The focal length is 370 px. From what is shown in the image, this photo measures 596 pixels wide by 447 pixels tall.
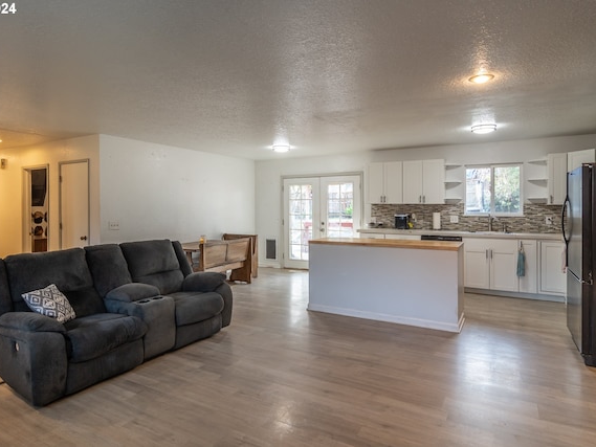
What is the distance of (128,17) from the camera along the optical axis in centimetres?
214

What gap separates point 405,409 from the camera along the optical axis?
2.46m

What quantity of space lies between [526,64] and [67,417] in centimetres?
411

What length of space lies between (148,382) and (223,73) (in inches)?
100

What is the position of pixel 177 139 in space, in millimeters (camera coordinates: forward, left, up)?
(5879, 1904, 1326)

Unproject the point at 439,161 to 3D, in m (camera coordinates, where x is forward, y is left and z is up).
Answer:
(6.15, -2.37, 1.04)

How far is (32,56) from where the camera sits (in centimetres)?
268

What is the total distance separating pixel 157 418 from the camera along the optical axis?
241 centimetres

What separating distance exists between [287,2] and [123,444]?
263 centimetres

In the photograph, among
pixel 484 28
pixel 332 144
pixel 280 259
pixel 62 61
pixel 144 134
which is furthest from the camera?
pixel 280 259

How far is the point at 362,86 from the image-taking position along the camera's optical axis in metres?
3.33

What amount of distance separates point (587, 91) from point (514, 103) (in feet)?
1.97

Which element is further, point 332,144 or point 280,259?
point 280,259

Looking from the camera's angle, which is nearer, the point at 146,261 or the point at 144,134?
the point at 146,261

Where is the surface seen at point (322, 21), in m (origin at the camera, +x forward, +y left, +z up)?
(2.18, -0.14, 1.19)

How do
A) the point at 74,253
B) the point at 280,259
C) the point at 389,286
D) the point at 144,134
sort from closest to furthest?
the point at 74,253
the point at 389,286
the point at 144,134
the point at 280,259

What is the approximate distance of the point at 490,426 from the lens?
2256 mm

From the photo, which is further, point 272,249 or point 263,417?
point 272,249

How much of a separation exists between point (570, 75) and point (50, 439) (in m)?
4.55

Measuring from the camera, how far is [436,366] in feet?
10.2

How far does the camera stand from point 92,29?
229 cm

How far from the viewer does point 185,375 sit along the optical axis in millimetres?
3033

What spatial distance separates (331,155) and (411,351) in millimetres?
4869
